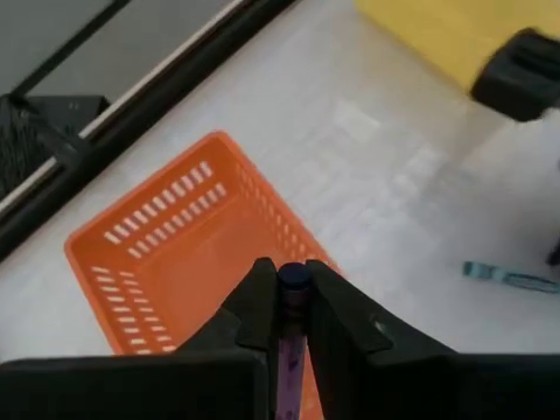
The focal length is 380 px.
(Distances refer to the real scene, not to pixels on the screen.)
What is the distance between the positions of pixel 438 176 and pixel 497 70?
0.092 meters

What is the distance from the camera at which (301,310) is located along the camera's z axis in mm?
93

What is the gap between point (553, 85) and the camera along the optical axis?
16.1 centimetres

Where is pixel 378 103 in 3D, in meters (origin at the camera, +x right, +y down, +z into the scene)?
(0.070, -0.077, 0.277)

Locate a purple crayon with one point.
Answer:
[288, 321]

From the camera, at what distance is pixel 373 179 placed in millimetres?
255

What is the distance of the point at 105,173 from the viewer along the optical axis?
285 millimetres

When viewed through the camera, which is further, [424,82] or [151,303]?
[424,82]

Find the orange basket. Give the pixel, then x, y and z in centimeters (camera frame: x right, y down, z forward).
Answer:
(173,250), at (-7.2, 2.7, 24.8)

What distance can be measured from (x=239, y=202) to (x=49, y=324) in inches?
6.03

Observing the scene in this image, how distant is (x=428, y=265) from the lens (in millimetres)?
230

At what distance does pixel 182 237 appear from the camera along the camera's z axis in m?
0.251

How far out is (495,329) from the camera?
213 mm

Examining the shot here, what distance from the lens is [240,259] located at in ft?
0.796

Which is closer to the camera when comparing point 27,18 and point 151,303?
point 151,303

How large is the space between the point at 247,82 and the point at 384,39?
0.363ft

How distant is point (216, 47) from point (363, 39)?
0.117 m

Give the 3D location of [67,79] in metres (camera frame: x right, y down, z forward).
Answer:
(-0.790, -0.482, 1.347)

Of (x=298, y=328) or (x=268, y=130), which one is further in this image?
(x=268, y=130)
